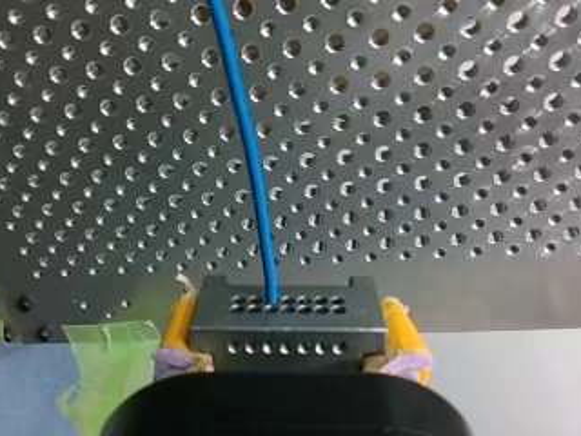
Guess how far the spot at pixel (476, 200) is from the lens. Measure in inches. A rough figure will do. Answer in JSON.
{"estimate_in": 12}
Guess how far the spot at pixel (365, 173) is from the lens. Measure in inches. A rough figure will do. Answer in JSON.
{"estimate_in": 12}
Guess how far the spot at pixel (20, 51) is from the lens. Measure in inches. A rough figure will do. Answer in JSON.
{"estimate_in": 11}
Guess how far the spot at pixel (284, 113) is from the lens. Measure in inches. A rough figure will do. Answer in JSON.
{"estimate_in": 11}
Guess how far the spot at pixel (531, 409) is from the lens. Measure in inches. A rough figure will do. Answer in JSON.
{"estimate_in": 16}
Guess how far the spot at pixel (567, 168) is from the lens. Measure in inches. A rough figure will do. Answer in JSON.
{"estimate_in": 11}
